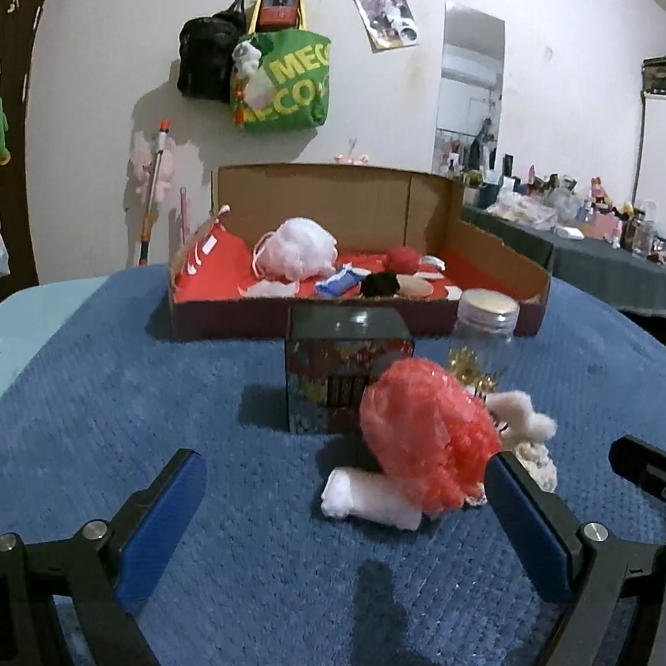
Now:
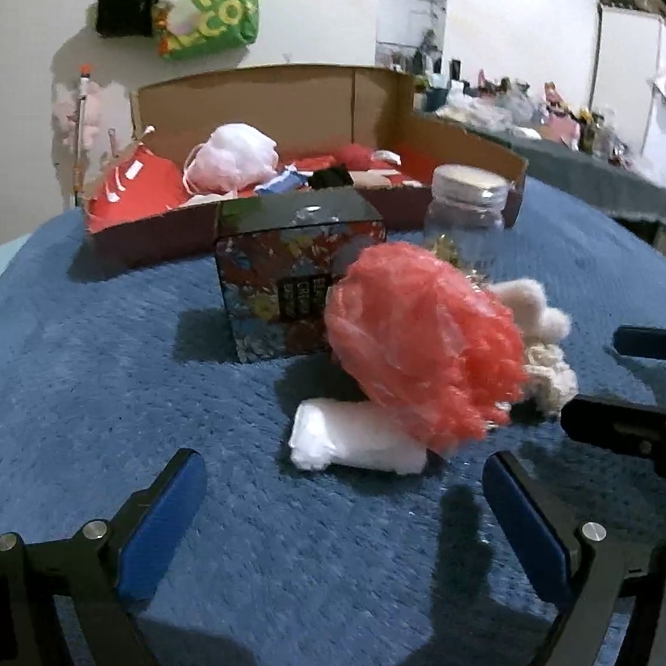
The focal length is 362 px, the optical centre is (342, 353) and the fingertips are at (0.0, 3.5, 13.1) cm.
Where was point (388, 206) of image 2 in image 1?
[425, 317]
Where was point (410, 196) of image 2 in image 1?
[443, 311]
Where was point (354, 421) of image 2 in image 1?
[371, 486]
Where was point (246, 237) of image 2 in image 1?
[309, 342]
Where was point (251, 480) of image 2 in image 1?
[288, 518]
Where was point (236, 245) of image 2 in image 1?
[301, 347]
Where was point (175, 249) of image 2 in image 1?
[244, 329]
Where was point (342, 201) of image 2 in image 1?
[383, 319]
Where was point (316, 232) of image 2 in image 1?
[361, 345]
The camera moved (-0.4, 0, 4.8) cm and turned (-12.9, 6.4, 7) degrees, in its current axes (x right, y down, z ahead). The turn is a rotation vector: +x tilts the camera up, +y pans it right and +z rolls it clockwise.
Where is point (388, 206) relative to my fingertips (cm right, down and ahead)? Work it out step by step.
Same point in image 1: (425, 317)
Lens distortion: too large to triangulate
Estimated depth ≈ 24.9 cm
Right of the camera ≈ 3.4 cm
Down from the camera ≈ -10.8 cm
Offset = (right, down, depth) - fingertips = (3.4, -10.8, 24.9) - (0.0, 3.5, 13.1) = (3.4, -14.3, 11.8) cm
If I closed now, would that point be between the fingertips? no
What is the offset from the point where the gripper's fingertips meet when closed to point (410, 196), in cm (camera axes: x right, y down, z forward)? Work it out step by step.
Same point in image 1: (443, 311)
Lens distortion: too large to triangulate
Estimated depth ≈ 24.6 cm
Right of the camera ≈ 5.0 cm
Down from the camera ≈ -11.6 cm
Offset = (right, down, depth) - fingertips = (5.0, -11.6, 24.6) - (0.0, 3.5, 13.1) = (5.0, -15.1, 11.5) cm
If I closed now, would that point be between the fingertips? no
